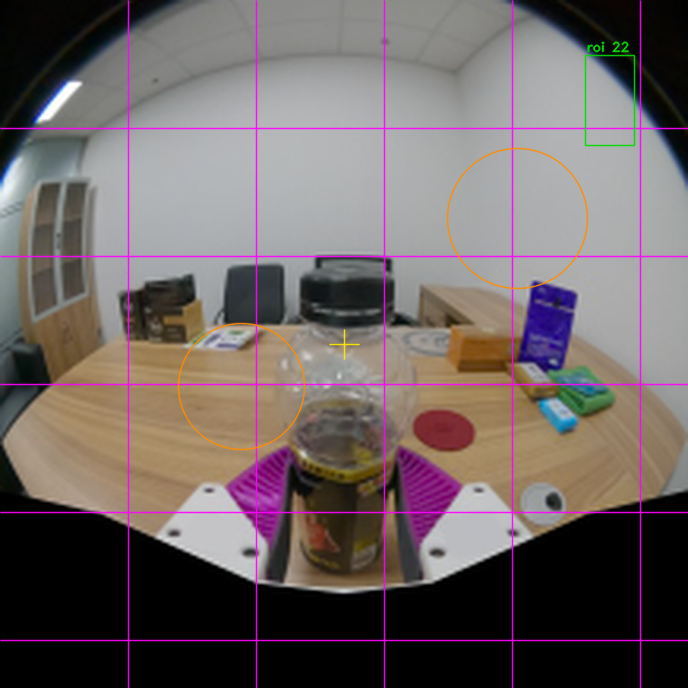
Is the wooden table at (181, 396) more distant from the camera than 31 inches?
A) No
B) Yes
A) No
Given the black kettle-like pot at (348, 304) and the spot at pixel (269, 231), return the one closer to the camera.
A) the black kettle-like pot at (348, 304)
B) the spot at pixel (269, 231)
A) the black kettle-like pot at (348, 304)
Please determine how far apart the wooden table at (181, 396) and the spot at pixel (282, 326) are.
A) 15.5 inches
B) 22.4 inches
A) 15.5 inches
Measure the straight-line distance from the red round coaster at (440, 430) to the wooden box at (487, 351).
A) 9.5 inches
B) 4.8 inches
A) 9.5 inches
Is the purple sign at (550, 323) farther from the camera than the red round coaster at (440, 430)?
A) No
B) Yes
B) Yes
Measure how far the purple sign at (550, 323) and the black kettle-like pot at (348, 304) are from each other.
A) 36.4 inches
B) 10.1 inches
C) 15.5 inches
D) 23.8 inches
D) 23.8 inches
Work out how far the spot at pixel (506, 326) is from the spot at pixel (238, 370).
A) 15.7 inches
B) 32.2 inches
B) 32.2 inches
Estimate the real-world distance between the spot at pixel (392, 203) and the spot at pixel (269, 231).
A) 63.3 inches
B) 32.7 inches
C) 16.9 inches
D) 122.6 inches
B) 32.7 inches
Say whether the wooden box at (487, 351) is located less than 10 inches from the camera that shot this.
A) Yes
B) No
B) No
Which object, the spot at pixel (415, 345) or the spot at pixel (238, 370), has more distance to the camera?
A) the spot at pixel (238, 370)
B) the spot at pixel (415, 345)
B) the spot at pixel (415, 345)
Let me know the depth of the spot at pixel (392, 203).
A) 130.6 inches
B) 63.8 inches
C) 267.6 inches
B) 63.8 inches
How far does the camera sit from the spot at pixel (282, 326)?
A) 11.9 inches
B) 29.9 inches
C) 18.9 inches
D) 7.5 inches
B) 29.9 inches
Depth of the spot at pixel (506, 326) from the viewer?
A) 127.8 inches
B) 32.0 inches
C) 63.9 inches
B) 32.0 inches
